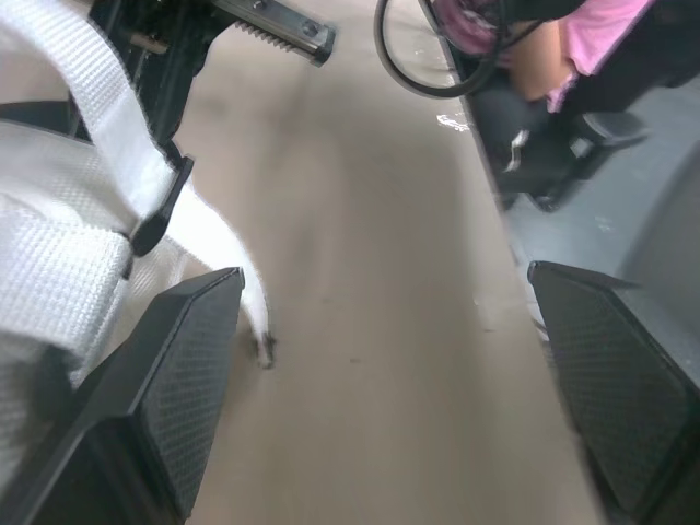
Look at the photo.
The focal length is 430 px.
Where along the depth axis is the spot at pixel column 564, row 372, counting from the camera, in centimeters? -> It's 8.7 cm away.
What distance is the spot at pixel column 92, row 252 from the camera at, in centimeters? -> I'd estimate 8.0 cm.
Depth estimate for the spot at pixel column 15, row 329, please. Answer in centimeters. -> 6.8 cm.
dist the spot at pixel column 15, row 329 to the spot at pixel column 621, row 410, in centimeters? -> Just about 9.8 cm.
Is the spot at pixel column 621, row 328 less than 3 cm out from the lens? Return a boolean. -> False
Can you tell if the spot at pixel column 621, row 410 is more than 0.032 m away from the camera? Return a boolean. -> True
